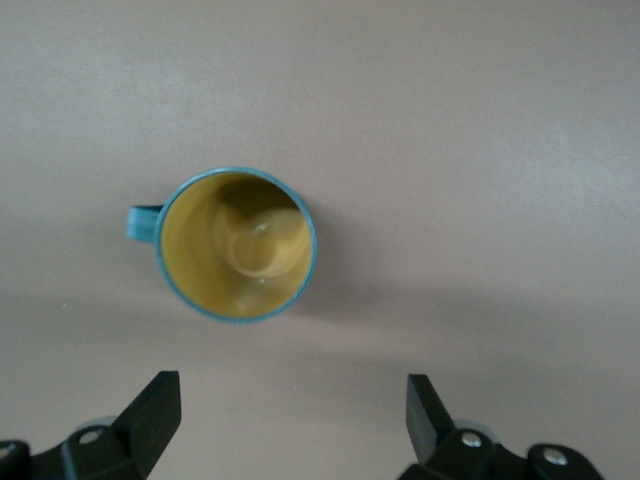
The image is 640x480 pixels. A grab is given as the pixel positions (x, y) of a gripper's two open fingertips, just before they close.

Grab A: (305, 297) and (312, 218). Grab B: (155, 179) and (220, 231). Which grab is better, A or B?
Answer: B

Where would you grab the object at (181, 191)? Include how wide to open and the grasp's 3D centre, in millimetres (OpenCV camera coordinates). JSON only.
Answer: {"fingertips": [[187, 322], [240, 266]], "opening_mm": 49, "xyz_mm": [-67, 33, 238]}

